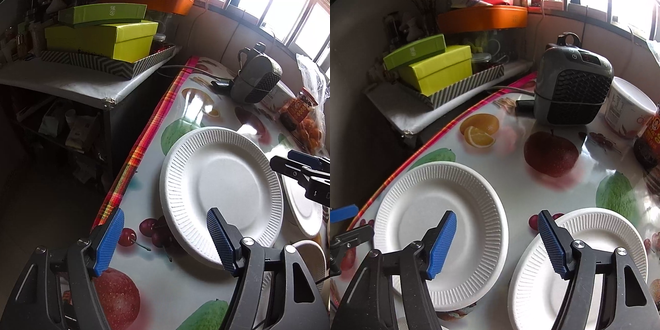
Estimate how far from the lens the fruit-printed tabletop at (x=522, y=186) is. In centimeters, please.

18.6 centimeters

For the log: distance between the fruit-printed tabletop at (x=522, y=186) and point (x=522, y=68) (centimeters)?

43.4 centimeters

Find the distance between point (x=547, y=199) and the camera. In centimeters, please.

17.4 centimeters

I need to know which is nearer the camera, point (x=458, y=53) or point (x=619, y=249).

Point (x=619, y=249)

Say which is nearer to the lens: point (x=522, y=68) or point (x=551, y=241).

Point (x=551, y=241)

